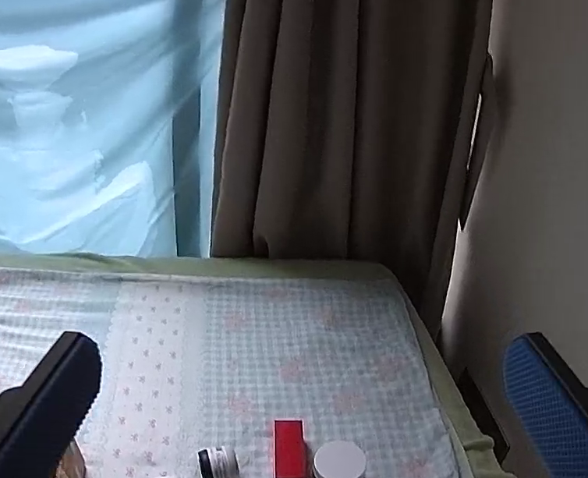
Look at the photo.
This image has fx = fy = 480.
Farther one, the spot at pixel 289,352 or the spot at pixel 134,243? Format: JSON

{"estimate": "spot at pixel 134,243"}

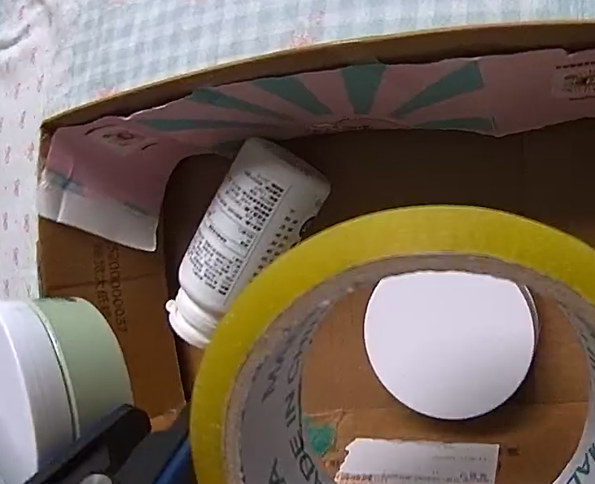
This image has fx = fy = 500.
Farther one, the spot at pixel 398,421 or the spot at pixel 32,179? Format: JSON

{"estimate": "spot at pixel 32,179"}

